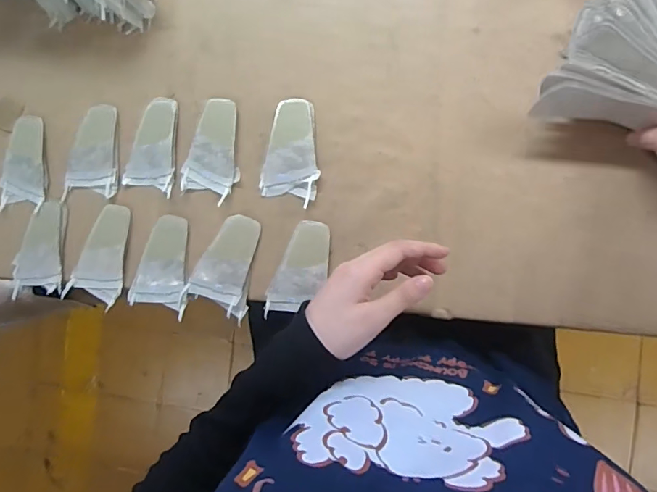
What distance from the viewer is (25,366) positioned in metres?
1.259

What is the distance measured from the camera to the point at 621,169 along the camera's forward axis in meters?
0.433

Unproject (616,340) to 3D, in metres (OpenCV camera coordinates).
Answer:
(0.643, 0.210, 1.094)

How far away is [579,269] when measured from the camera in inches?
17.62

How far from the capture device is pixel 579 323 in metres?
0.455

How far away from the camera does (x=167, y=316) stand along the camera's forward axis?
120.3 centimetres

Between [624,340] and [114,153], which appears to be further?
[624,340]

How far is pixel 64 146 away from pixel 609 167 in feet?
1.818

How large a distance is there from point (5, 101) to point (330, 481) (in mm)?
526

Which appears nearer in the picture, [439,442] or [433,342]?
[439,442]

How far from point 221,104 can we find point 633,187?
39.7 centimetres

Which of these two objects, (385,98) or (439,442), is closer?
(439,442)

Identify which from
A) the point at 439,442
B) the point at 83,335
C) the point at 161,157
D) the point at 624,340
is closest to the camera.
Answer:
the point at 439,442

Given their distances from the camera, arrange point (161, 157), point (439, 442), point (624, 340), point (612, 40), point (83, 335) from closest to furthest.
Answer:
point (439, 442)
point (612, 40)
point (161, 157)
point (624, 340)
point (83, 335)

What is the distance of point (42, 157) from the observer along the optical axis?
1.664 ft

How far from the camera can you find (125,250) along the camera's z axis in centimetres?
50.4

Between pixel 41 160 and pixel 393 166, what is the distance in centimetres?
38.7

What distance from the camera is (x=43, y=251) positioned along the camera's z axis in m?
0.506

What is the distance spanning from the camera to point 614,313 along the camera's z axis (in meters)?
0.451

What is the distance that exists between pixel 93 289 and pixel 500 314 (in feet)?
1.387

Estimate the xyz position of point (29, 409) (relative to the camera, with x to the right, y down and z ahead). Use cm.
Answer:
(-84.5, 46.0, 132.8)

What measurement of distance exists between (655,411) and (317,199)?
3.399 ft

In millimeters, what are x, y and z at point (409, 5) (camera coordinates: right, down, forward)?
(80, -241, 461)
